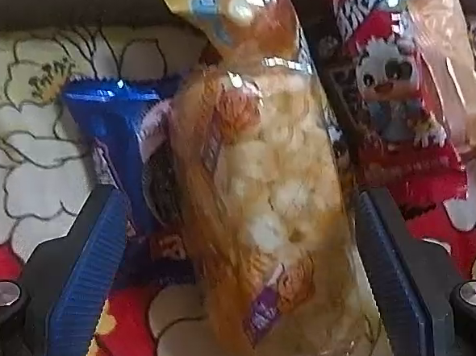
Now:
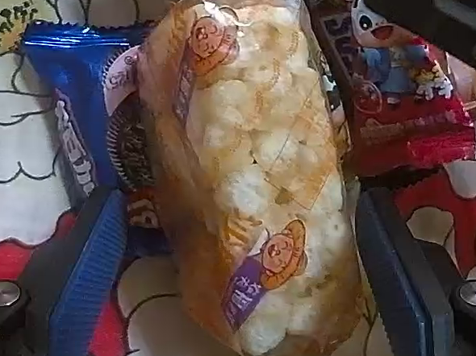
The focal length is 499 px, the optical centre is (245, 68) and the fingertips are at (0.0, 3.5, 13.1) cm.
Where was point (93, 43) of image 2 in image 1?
[128, 97]
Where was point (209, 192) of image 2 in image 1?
[233, 232]
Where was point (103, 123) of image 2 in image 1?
[138, 169]
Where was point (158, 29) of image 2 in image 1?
[189, 91]
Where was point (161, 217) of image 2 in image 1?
[189, 250]
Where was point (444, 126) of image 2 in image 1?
[439, 169]
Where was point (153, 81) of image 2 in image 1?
[183, 134]
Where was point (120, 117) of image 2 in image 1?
[154, 164]
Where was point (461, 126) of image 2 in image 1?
[454, 170]
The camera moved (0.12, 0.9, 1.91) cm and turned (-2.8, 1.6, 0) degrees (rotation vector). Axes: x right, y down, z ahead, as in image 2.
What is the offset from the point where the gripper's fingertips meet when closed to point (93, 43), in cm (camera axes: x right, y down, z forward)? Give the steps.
Same point in image 1: (128, 97)
Lens distortion: small
With the camera's turn undone = (128, 97) rotated by (2.8, -1.6, 0) degrees = (113, 73)
Disparity in y = 73 - 43 = 30 px
Pixels from centre = 73 - 68 = 5 px
Depth = (focal length × move down - pixels from centre × move ahead) / disparity = (499 × 0.9 - 5 × 1.91) / 30 = (449.1 - 9.55) / 30 = 439.55 / 30 = 14.7 cm
Right of the camera ≈ -4.6 cm
Down from the camera ≈ -0.7 cm
From the fingertips = (right, down, depth) - fingertips = (-4.6, -0.7, 14.7) - (0.0, 3.5, 13.1) = (-4.6, -4.2, 1.6) cm
If I closed now, would that point be between the fingertips? no
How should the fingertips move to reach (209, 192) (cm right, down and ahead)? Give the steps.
Same point in image 1: (233, 232)
Lens distortion: too large to triangulate
Estimated depth ≈ 9.7 cm
Right of the camera = (x - centre x) × depth / focal length = (209 - 245) × 9.7 / 499 = -0.7 cm
Down from the camera = (y - centre y) × depth / focal length = (192 - 68) × 9.7 / 499 = 2.4 cm
From the fingertips = (right, down, depth) - fingertips = (-0.7, 2.4, 9.7) - (0.0, 3.5, 13.1) = (-0.7, -1.1, -3.4) cm
If I closed now, would that point be between the fingertips? no
